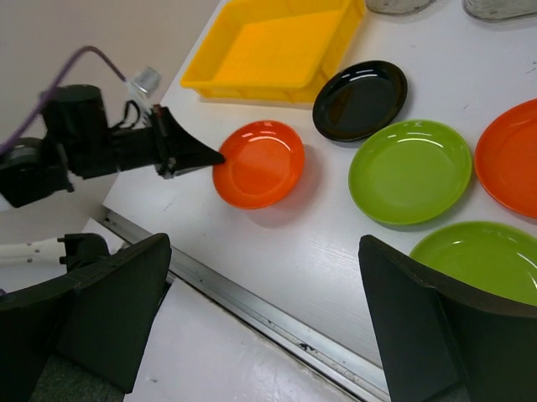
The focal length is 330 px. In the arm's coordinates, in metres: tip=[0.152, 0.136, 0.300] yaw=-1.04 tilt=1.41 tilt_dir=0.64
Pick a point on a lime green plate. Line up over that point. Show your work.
Lime green plate: pixel (411, 171)
Where the gripper would land: (412, 322)
Offset right in the picture ≈ 0.033 m
Offset up in the picture ≈ 0.185 m
Picture right, in the arm's axes = (cos(yaw), sin(yaw)) = (cos(-1.04), sin(-1.04)) = (0.506, -0.862)
Picture up, in the arm's axes = (-sin(yaw), cos(yaw)) = (0.862, 0.506)
Move = offset right × picture right + offset up × picture up = 0.033 × (0.506, -0.862) + 0.185 × (0.862, 0.506) = (0.176, 0.065) m
New position = tip + move = (0.152, 0.136) + (0.176, 0.065) = (0.328, 0.201) m
Distance to move = √(0.176² + 0.065²) = 0.188 m
Lined up to begin with (within 0.02 m)? 0.188 ≥ 0.02, so no
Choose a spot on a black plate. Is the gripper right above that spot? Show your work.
Black plate: pixel (358, 102)
Where the gripper would land: (412, 322)
Offset right in the picture ≈ -0.020 m
Offset up in the picture ≈ 0.328 m
Picture right, in the arm's axes = (cos(yaw), sin(yaw)) = (cos(-1.04), sin(-1.04)) = (0.506, -0.862)
Picture up, in the arm's axes = (-sin(yaw), cos(yaw)) = (0.862, 0.506)
Move = offset right × picture right + offset up × picture up = -0.020 × (0.506, -0.862) + 0.328 × (0.862, 0.506) = (0.273, 0.183) m
New position = tip + move = (0.152, 0.136) + (0.273, 0.183) = (0.425, 0.319) m
Distance to move = √(0.273² + 0.183²) = 0.329 m
Lined up (within 0.02 m)? 0.329 ≥ 0.02, so no
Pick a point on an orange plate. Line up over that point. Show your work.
Orange plate: pixel (263, 152)
Where the gripper would land: (412, 322)
Offset right in the picture ≈ -0.170 m
Offset up in the picture ≈ 0.265 m
Picture right, in the arm's axes = (cos(yaw), sin(yaw)) = (cos(-1.04), sin(-1.04)) = (0.506, -0.862)
Picture up, in the arm's axes = (-sin(yaw), cos(yaw)) = (0.862, 0.506)
Move = offset right × picture right + offset up × picture up = -0.170 × (0.506, -0.862) + 0.265 × (0.862, 0.506) = (0.142, 0.281) m
New position = tip + move = (0.152, 0.136) + (0.142, 0.281) = (0.294, 0.417) m
Distance to move = √(0.142² + 0.281²) = 0.315 m
Lined up to begin with (within 0.02 m)? 0.315 ≥ 0.02, so no
